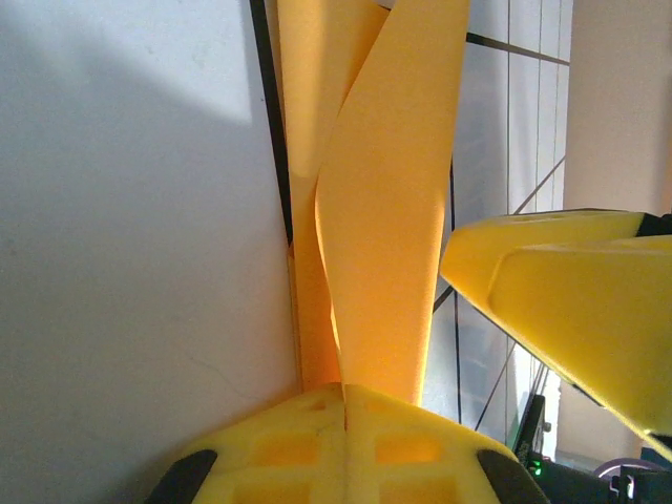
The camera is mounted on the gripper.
Is the point at (238, 440) or the point at (528, 449) the nearer one?
Answer:
The point at (238, 440)
Is the point at (474, 149) or the point at (478, 351) the nearer one?
Answer:
The point at (474, 149)
Is the point at (225, 161) or the point at (452, 196) the nearer one?
Answer:
The point at (225, 161)
Tell me the distance from the viewpoint to the point at (553, 194). (in millimeters)
Answer:
421 mm
What's the 3D distance the point at (528, 449) to the point at (225, 161)? (in millimeters)
Answer:
394 mm
Roughly how far is the point at (478, 351) from the point at (474, 149) in the actual scene? (in millimeters)
Answer:
106 mm
